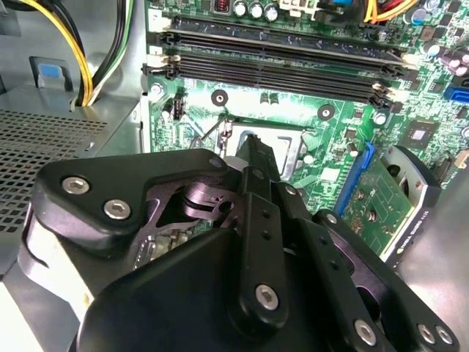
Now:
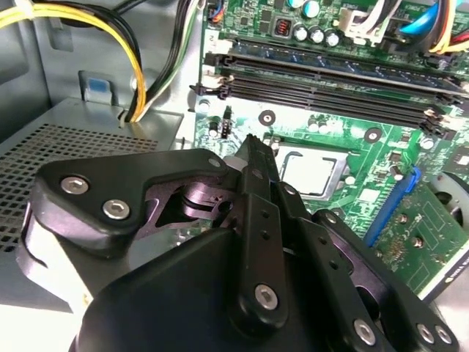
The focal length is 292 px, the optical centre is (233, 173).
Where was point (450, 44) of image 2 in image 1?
[379, 12]
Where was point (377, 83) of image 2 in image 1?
[324, 58]
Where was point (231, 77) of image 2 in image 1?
[178, 57]
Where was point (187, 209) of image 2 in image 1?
moved
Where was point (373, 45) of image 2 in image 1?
[313, 18]
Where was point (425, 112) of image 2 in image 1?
[373, 86]
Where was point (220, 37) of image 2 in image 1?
[163, 16]
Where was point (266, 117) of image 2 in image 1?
[218, 97]
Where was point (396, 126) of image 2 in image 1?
[347, 102]
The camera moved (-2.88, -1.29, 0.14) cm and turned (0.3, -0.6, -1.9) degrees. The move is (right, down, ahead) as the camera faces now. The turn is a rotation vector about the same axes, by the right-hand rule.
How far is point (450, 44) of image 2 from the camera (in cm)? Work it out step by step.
In image 1: (379, 12)
Lens distortion: small
Without the rotation = (379, 12) rotated by (-0.3, 0.6, 1.9) degrees = (388, 18)
Shift in x = 388 - 450 = -62 px
Pixels from centre = 388 - 233 = 155 px
Depth = (focal length × move right - pixels from centre × move ahead) / shift = (292 × (-2.88) - 155 × 0.14) / (-62) = (-840.96 - 21.7) / (-62) = -862.66 / (-62) = 13.9 cm
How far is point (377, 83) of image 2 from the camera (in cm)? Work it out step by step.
In image 1: (324, 58)
Lens distortion: small
Without the rotation = (324, 58) rotated by (-0.3, 0.6, 1.9) degrees = (331, 63)
Shift in x = 331 - 377 = -46 px
Pixels from centre = 331 - 233 = 98 px
Depth = (focal length × move right - pixels from centre × move ahead) / shift = (292 × (-2.88) - 98 × 0.14) / (-46) = (-840.96 - 13.72) / (-46) = -854.68 / (-46) = 18.6 cm
